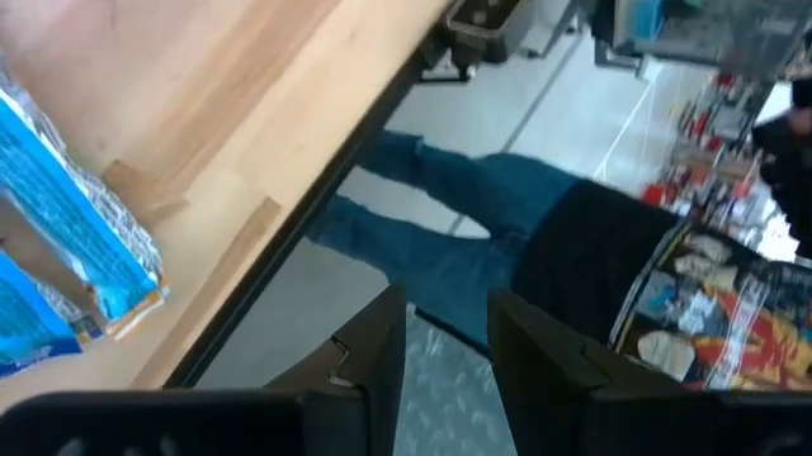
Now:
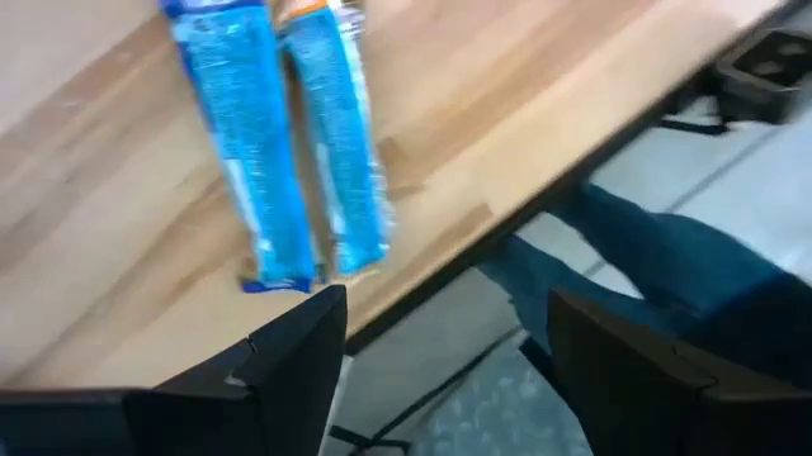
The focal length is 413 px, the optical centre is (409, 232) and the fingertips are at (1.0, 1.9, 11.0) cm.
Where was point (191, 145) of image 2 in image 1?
out of view
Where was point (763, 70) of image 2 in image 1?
[478, 20]
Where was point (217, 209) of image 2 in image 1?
out of view
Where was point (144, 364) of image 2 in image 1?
out of view
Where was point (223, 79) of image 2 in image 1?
out of view
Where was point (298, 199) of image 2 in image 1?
[10, 260]
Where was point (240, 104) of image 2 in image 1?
out of view
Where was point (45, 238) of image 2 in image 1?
out of view
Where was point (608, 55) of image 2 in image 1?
[335, 29]
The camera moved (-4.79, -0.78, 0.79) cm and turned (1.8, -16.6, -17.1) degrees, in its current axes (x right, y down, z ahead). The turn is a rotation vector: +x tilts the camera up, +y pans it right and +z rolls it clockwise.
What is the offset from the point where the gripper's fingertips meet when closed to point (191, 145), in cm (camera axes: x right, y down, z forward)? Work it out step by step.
Same point in image 1: out of view, so can't triangulate
Depth ≈ 15.8 cm
Right of the camera = (x - centre x) * depth / focal length = (191 - 409) * 15.8 / 413 = -8.3 cm
Down from the camera = (y - centre y) * depth / focal length = (145 - 232) * 15.8 / 413 = -3.3 cm
Offset = (right, down, depth) - fingertips = (-8.3, -3.3, 15.8) - (1.0, 1.9, 11.0) = (-9.3, -5.2, 4.8) cm
Between the fingers? no
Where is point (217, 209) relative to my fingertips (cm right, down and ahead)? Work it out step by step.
Same point in image 1: out of view, so can't triangulate
Depth ≈ 17.7 cm
Right of the camera = (x - centre x) * depth / focal length = (217 - 409) * 17.7 / 413 = -8.2 cm
Down from the camera = (y - centre y) * depth / focal length = (209 - 232) * 17.7 / 413 = -1.0 cm
Offset = (right, down, depth) - fingertips = (-8.2, -1.0, 17.7) - (1.0, 1.9, 11.0) = (-9.2, -2.9, 6.7) cm
Between the fingers? no
